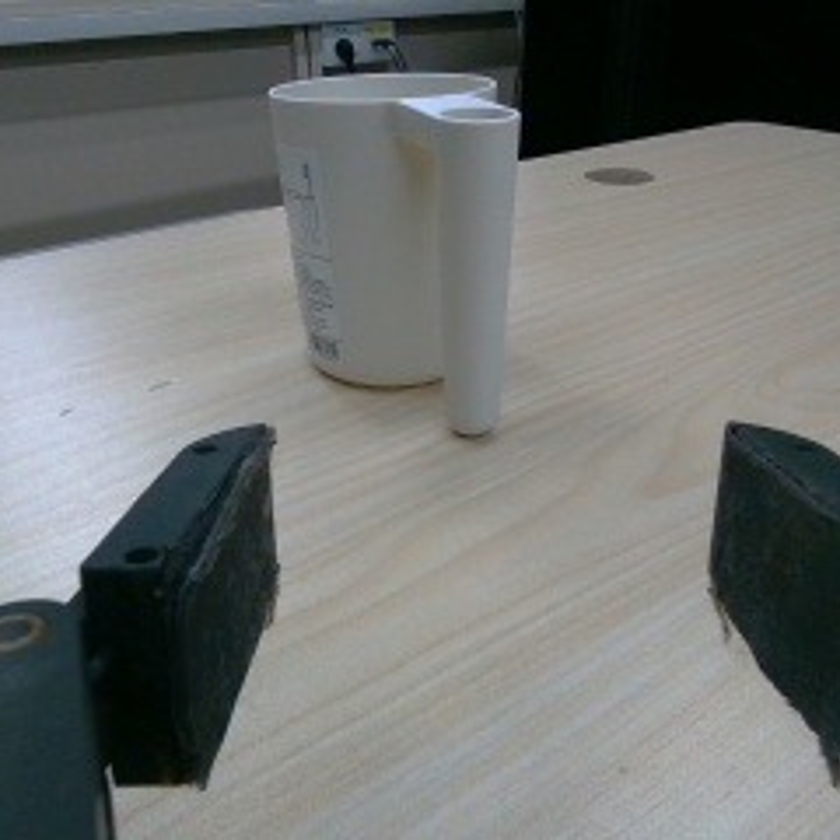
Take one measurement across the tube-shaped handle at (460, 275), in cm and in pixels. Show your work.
Actual size ≈ 9.8 cm
Edges: (460, 96), (460, 432)
Apparent size = 432 - 96 = 336 px
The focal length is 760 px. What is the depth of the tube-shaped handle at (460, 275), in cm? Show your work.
Distance from the camera = focal length × actual size / apparent size = 760 × 9.8 / 336 = 22.2 cm
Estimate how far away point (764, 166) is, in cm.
55.1
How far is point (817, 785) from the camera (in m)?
0.14
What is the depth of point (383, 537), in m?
0.20
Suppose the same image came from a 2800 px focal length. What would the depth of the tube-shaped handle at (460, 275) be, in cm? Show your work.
Distance from the camera = focal length × actual size / apparent size = 2800 × 9.8 / 336 = 81.7 cm
